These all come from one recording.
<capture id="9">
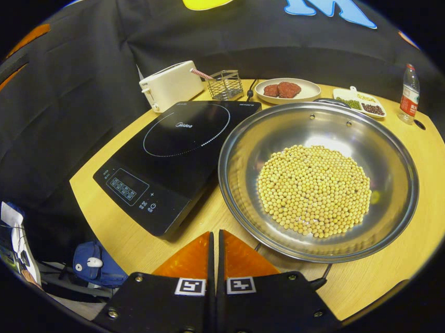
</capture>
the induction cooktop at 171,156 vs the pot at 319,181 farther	the induction cooktop
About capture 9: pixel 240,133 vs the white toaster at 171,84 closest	pixel 240,133
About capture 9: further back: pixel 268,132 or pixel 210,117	pixel 210,117
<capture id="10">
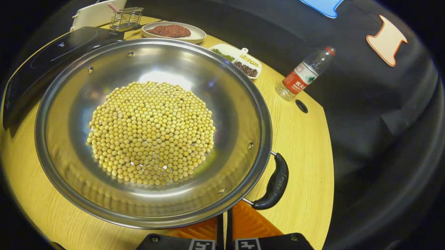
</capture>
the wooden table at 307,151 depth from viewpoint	30.1 centimeters
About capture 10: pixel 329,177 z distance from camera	28.1 centimeters
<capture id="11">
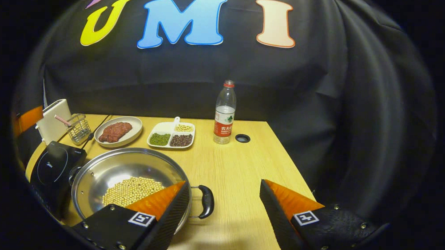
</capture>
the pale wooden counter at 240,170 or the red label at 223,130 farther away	the red label
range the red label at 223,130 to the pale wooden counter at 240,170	15.0 centimeters
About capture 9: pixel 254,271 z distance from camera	7.8 centimeters
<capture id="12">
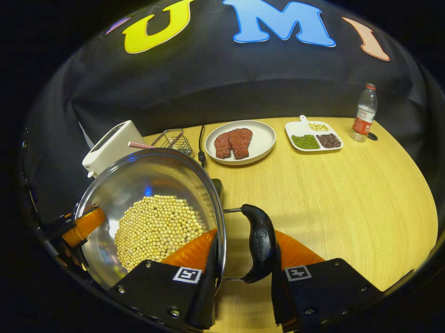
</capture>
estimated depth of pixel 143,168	22.0 centimeters
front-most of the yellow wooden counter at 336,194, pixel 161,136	the yellow wooden counter at 336,194
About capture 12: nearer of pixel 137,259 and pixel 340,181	pixel 137,259
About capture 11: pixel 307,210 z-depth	7.3 centimeters
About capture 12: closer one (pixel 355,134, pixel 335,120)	pixel 355,134
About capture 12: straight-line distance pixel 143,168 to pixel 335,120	62.7 centimeters
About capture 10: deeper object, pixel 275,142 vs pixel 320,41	pixel 320,41
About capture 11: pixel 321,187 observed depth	55.9 centimeters
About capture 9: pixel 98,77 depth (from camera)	65.5 centimeters
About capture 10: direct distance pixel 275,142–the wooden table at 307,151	9.6 centimeters
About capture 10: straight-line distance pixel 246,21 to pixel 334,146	69.7 centimeters
